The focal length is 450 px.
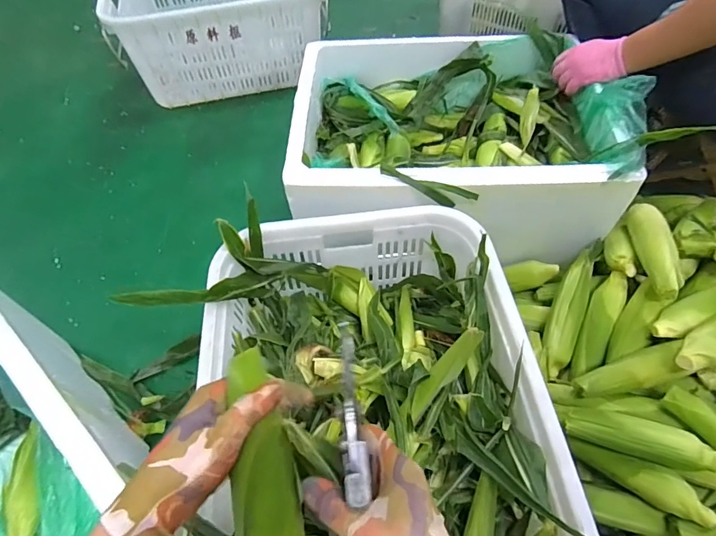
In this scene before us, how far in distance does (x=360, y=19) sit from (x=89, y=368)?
212.1 centimetres

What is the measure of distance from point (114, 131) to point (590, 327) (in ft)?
4.496

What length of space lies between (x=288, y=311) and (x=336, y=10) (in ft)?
6.841

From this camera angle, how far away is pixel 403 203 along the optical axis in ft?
2.531

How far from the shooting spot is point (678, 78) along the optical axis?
2.761 feet

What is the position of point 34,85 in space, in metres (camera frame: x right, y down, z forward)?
(-1.141, -0.645, 1.572)

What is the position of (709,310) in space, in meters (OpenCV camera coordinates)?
(0.532, 0.064, 0.679)

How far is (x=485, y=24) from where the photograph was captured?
1183 millimetres

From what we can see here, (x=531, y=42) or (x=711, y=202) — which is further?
(x=531, y=42)

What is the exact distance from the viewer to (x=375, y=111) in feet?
3.224

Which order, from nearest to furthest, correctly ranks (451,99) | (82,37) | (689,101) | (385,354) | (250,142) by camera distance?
(385,354) < (689,101) < (451,99) < (250,142) < (82,37)

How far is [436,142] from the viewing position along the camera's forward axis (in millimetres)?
1095

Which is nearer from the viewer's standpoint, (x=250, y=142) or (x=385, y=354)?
(x=385, y=354)

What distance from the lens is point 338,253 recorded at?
762 mm

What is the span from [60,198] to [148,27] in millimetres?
517

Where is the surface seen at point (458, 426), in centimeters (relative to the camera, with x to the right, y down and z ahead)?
(12.8, 20.1, 56.6)

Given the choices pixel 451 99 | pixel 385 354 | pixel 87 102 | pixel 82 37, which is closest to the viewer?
pixel 385 354

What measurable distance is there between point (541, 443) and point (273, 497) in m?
0.333

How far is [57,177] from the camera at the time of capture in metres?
1.258

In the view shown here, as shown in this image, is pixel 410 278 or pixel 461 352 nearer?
pixel 461 352

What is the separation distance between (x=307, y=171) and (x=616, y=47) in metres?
0.606

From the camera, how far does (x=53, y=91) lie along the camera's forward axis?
1.529 metres

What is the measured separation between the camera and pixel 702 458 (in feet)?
1.973
